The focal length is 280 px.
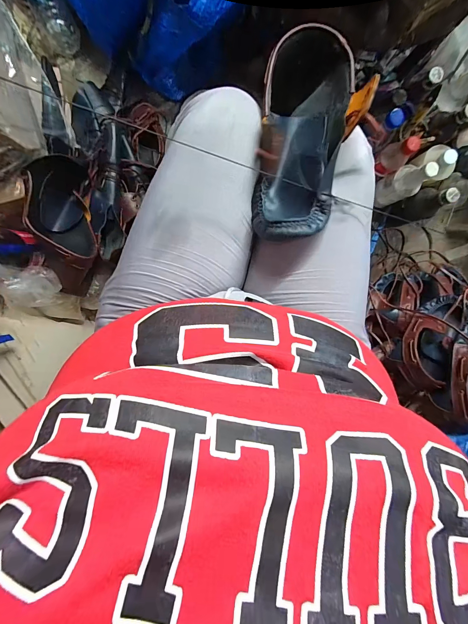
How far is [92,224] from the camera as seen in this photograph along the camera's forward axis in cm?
55.8

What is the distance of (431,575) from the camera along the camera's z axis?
121 millimetres

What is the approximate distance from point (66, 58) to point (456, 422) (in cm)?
113.6

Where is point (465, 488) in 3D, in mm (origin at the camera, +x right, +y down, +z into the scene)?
(120, 91, 146)

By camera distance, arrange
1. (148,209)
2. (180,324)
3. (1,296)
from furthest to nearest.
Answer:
(1,296) → (148,209) → (180,324)

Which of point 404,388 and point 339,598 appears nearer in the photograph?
point 339,598

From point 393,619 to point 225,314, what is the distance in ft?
0.592

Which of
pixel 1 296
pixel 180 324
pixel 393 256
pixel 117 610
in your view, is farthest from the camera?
pixel 393 256

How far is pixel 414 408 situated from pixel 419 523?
0.559 meters

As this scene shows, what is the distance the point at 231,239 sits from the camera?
1.053ft

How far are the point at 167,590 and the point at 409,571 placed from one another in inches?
4.02

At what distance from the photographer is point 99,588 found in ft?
0.331

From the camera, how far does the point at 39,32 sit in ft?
2.138

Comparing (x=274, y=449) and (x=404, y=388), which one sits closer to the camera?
(x=274, y=449)

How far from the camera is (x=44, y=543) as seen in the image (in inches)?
4.33

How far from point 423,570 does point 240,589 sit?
0.262ft

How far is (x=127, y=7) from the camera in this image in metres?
0.537

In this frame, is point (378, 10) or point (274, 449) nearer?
point (274, 449)

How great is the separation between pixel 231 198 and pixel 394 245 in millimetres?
636

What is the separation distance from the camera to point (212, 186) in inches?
11.50

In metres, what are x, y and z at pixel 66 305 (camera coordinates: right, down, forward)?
(-0.347, -0.013, 0.584)

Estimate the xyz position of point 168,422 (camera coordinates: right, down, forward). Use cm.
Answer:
(-3.2, 5.3, 13.7)

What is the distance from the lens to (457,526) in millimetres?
129
